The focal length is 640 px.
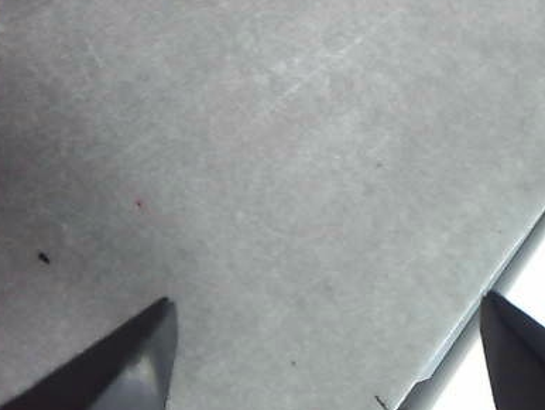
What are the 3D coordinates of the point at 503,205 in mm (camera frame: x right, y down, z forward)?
(130, 1, 354)

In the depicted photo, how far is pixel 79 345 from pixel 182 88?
0.124 metres

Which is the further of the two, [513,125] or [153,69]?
[513,125]

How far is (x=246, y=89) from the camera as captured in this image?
322 millimetres

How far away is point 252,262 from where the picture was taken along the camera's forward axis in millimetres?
296

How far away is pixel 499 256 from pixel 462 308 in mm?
40

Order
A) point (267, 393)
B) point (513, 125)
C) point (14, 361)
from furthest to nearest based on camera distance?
point (513, 125) → point (267, 393) → point (14, 361)

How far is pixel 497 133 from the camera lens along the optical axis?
369 millimetres

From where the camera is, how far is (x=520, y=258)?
1.141 ft

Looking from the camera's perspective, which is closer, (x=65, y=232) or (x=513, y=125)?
(x=65, y=232)

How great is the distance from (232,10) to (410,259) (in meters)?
0.159

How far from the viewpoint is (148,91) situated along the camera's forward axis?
0.998 feet

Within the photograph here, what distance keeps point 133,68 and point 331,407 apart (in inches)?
7.05

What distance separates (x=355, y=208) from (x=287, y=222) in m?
0.038

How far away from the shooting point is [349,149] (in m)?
0.332

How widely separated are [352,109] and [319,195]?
0.055 meters

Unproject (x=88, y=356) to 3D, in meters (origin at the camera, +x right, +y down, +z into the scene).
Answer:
(-0.027, 0.023, 0.102)

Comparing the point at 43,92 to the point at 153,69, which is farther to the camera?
the point at 153,69

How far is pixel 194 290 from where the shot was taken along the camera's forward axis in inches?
11.19

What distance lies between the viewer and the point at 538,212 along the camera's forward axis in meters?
0.361

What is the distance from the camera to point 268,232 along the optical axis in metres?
0.303

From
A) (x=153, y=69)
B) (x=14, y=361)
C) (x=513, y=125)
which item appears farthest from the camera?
(x=513, y=125)

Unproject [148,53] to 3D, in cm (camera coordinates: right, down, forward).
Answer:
(-5.9, -7.3, 31.0)
